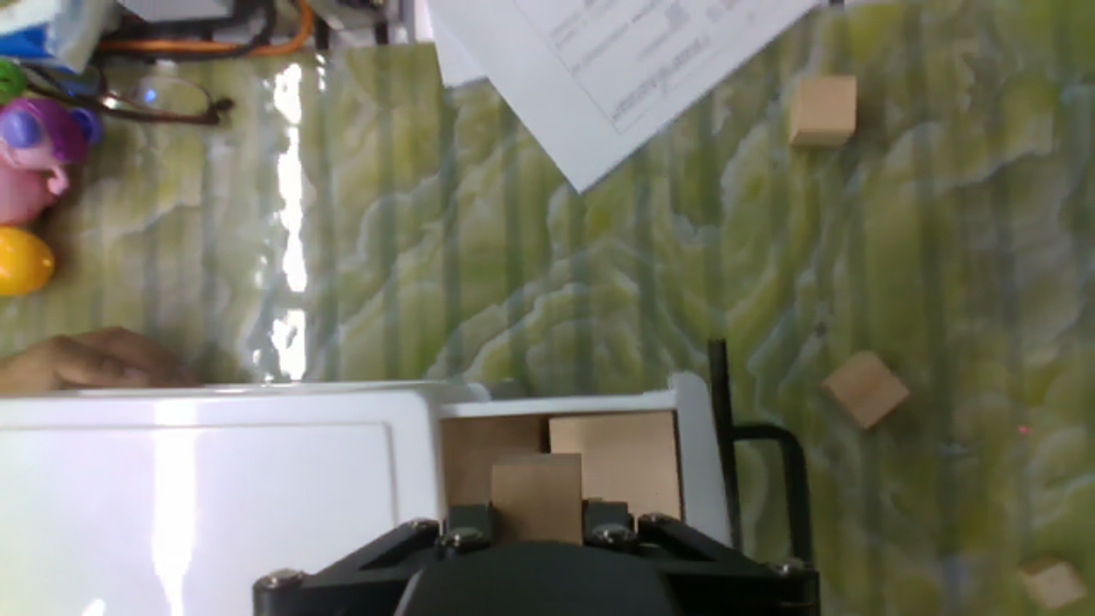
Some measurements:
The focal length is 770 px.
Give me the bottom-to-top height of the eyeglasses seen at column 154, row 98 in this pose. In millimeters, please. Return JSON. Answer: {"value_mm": 22}
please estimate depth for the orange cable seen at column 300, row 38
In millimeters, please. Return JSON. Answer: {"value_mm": 540}
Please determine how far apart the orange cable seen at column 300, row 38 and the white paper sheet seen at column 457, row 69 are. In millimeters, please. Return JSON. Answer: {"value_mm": 114}
